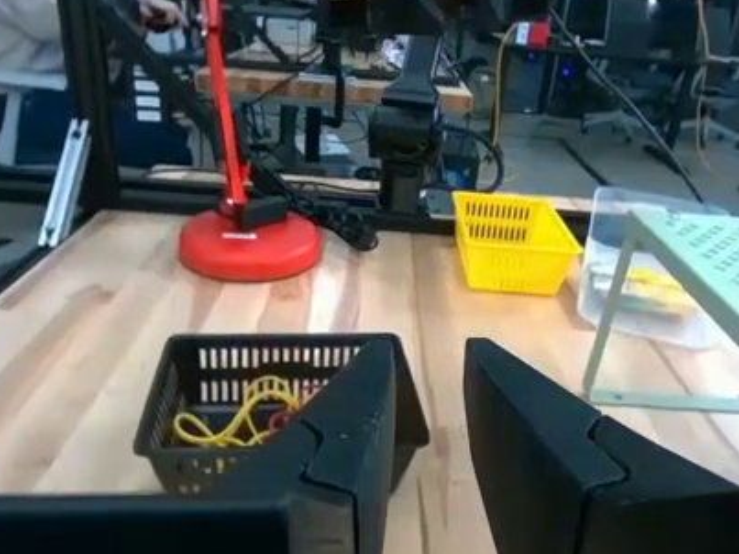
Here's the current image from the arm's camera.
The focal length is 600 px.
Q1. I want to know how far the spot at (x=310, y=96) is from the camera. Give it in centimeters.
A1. 156.1 cm

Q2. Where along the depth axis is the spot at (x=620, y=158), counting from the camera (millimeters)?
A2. 3791 mm

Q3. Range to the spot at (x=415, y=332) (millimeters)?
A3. 527 mm

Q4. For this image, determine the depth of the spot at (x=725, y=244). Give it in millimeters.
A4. 348 mm

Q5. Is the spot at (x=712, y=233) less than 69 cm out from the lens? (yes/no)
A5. yes

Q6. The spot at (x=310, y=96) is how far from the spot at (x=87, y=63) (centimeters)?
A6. 95.4 cm

